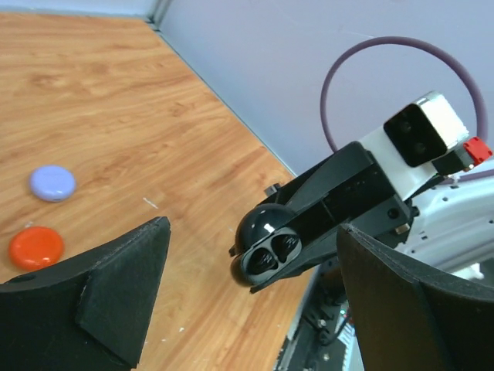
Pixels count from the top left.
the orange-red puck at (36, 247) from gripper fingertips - 28.4 cm
